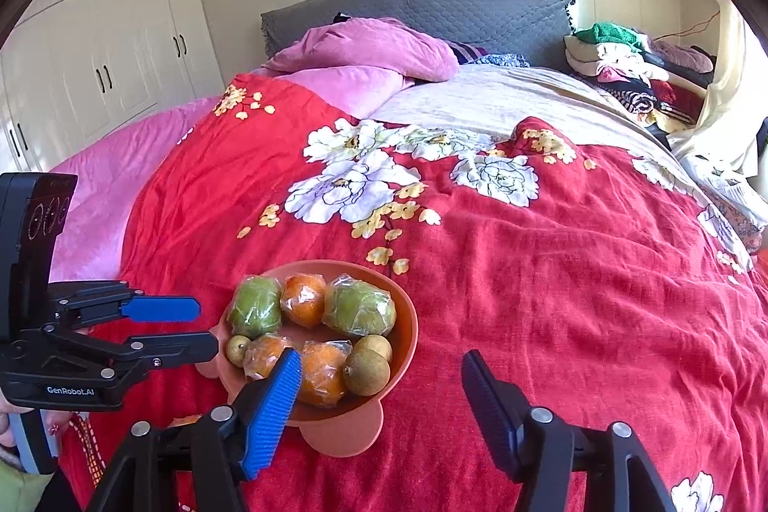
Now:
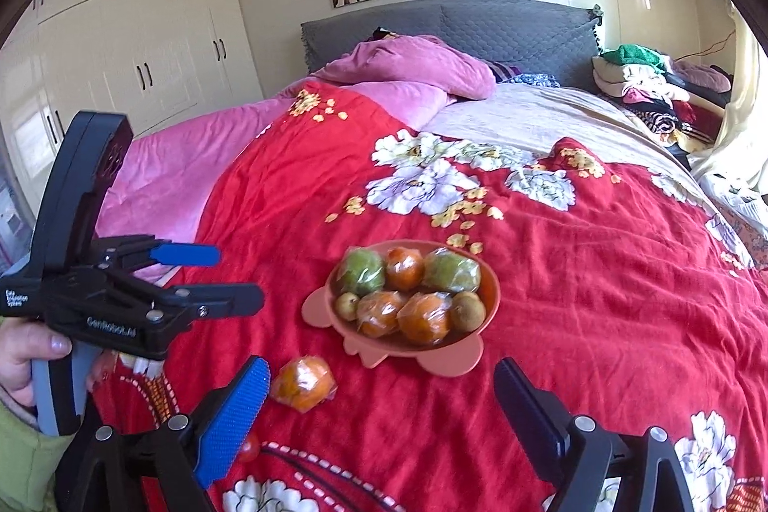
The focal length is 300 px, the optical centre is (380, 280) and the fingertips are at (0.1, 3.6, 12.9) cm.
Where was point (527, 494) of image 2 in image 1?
out of view
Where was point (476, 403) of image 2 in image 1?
[372, 490]
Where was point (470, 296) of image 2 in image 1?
[372, 346]
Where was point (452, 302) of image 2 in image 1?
[348, 355]
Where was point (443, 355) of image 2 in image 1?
[332, 428]
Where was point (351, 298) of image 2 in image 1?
[239, 342]
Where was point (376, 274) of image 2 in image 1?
[267, 311]
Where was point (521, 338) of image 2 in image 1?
[443, 401]
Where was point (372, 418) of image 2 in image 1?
[257, 491]
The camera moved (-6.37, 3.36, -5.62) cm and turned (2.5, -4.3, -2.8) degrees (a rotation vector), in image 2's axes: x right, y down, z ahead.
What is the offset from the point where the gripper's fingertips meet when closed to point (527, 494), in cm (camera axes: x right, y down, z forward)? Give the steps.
In image 1: out of view, so can't triangulate
Depth ~ 12.8 cm
Right of the camera ~ 8.8 cm
Down from the camera ~ 12.8 cm
From the fingertips = (right, down, depth) - fingertips = (8.8, 12.8, 12.8) - (0.1, 3.6, 12.9) = (8.7, 9.2, -0.1) cm
If I closed now, would that point be between the fingertips? no
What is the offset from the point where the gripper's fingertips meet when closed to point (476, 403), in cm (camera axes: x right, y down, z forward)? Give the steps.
In image 1: (372, 490)
Lens distortion: too large to triangulate
Depth ~ 18.1 cm
Right of the camera ~ 6.4 cm
Down from the camera ~ 8.2 cm
From the fingertips = (right, down, depth) - fingertips = (6.4, 8.2, 18.1) - (0.1, 3.6, 12.9) = (6.3, 4.6, 5.2) cm
If I closed now, would that point be between the fingertips? no
